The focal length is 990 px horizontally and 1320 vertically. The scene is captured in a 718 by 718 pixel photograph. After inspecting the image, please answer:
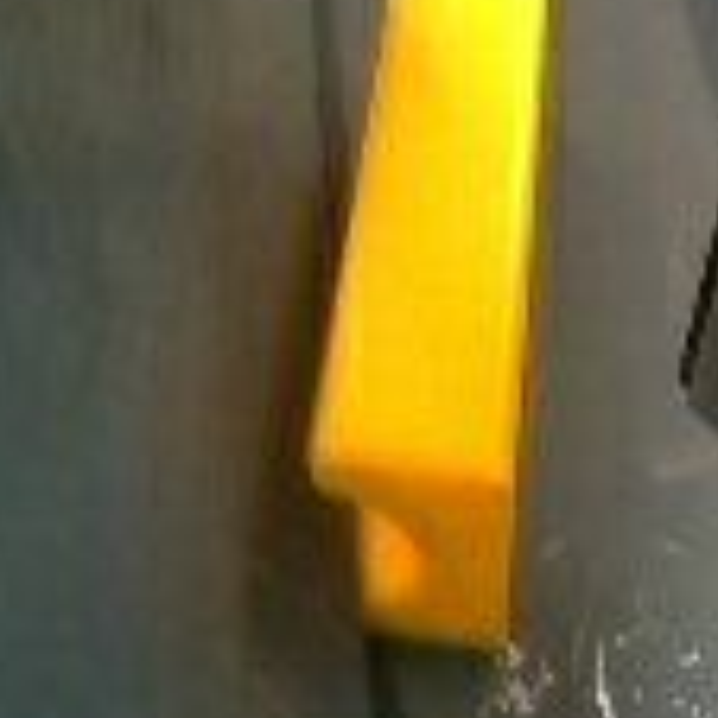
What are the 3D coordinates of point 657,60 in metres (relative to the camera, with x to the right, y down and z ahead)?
(0.072, -0.054, 0.231)

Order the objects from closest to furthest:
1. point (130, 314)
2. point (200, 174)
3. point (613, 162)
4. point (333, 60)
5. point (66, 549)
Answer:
point (66, 549), point (130, 314), point (200, 174), point (613, 162), point (333, 60)

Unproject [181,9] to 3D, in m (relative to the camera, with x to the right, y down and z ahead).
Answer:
(-0.036, -0.053, 0.202)

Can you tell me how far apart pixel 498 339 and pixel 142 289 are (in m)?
0.060

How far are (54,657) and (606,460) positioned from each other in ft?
0.343

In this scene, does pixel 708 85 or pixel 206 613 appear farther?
pixel 708 85

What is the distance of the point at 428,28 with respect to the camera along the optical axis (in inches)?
6.86

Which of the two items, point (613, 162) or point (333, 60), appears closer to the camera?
point (613, 162)

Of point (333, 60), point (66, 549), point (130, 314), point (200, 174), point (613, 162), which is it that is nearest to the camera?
point (66, 549)

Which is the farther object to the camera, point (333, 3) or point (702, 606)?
point (333, 3)

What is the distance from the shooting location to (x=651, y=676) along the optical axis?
0.560 feet

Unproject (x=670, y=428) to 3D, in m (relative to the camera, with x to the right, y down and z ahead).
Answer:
(0.061, 0.010, 0.190)

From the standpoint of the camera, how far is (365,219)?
0.158m

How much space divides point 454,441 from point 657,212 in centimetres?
9.6

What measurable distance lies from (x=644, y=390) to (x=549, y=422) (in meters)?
0.020

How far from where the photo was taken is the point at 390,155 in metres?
0.163

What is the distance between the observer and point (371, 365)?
0.146 meters

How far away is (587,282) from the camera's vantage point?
0.206 metres

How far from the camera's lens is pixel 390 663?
177mm

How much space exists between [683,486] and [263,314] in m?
0.082

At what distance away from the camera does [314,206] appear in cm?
20.5

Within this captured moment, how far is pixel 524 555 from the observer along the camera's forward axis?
18.3 centimetres

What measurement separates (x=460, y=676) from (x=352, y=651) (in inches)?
0.87
